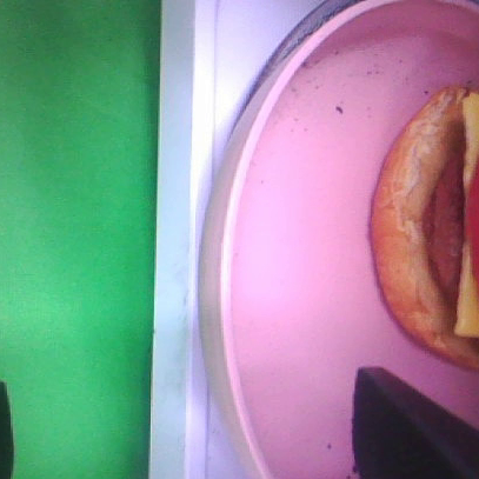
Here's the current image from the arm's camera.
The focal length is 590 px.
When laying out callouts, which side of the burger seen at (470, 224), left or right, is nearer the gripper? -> Left
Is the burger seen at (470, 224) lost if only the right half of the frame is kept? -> No
